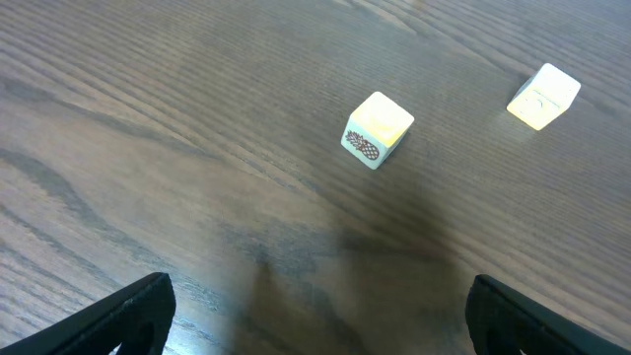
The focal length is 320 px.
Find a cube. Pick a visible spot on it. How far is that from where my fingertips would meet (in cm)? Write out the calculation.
Where the fingertips would meet: pixel (314, 291), depth ≈ 9.5 cm
Cube: pixel (380, 121), depth ≈ 18.4 cm
Ahead = object depth - fingertip depth = 18.4 - 9.5 = 8.9 cm
Right of the fingertips ≈ 3.7 cm
Down from the fingertips ≈ -6.6 cm
Straight-line distance = sqrt(ahead^2 + right^2 + down^2) = sqrt(8.9^2 + 3.7^2 + (-6.6)^2) = 11.7 cm
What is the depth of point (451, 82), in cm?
25.0
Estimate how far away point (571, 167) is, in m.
0.230
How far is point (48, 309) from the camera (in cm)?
15.0
